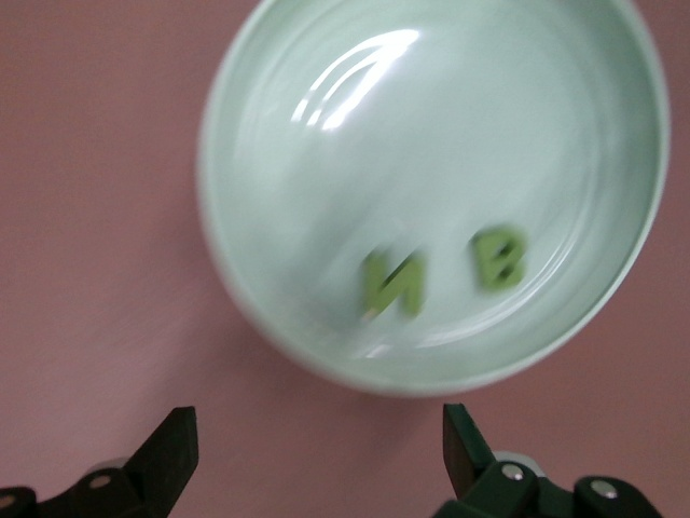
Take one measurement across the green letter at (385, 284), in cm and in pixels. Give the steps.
Actual size ≈ 2.9 cm
Opposite edges: (364, 284), (423, 284)
Apparent size = 423 - 364 = 59 px
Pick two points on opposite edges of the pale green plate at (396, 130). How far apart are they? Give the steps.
Actual size ≈ 19.8 cm
Opposite edges: (201, 197), (660, 197)
Apparent size = 660 - 201 = 459 px
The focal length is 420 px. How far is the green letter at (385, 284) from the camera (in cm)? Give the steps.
Distance from the camera = focal length × actual size / apparent size = 420 × 2.9 / 59 = 20.6 cm
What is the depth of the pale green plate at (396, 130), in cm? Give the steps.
Distance from the camera = focal length × actual size / apparent size = 420 × 19.8 / 459 = 18.1 cm
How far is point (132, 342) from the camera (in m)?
0.22
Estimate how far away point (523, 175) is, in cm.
20.0
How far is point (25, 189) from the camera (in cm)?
19.5
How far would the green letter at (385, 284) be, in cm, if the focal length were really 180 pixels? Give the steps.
Distance from the camera = focal length × actual size / apparent size = 180 × 2.9 / 59 = 8.8 cm
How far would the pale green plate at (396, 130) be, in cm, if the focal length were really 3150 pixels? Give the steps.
Distance from the camera = focal length × actual size / apparent size = 3150 × 19.8 / 459 = 135.9 cm
